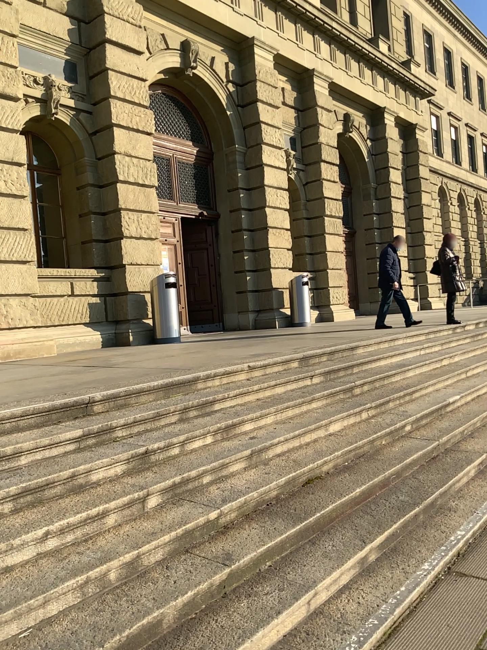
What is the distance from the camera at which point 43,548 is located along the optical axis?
2.48m

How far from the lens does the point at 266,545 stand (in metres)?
2.84

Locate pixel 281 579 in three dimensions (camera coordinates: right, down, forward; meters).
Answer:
(0.20, 1.30, 2.68)

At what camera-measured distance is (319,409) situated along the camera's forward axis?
4848 mm

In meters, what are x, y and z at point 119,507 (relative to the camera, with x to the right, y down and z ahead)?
(-0.66, 1.02, 2.88)

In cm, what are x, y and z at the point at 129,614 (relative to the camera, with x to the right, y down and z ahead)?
(-47, 124, 226)

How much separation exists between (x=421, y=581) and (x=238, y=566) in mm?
1003

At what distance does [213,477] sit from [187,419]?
2.51 ft

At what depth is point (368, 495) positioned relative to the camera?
3.60 meters

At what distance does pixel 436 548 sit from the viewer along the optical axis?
10.3 ft

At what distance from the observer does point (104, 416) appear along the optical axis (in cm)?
375

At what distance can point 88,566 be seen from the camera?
2.46m

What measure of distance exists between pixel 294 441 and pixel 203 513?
4.13 ft

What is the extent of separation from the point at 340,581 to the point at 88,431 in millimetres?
1760

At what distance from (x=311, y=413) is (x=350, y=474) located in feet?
3.28

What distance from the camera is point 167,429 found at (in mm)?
3822

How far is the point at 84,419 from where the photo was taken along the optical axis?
363 cm
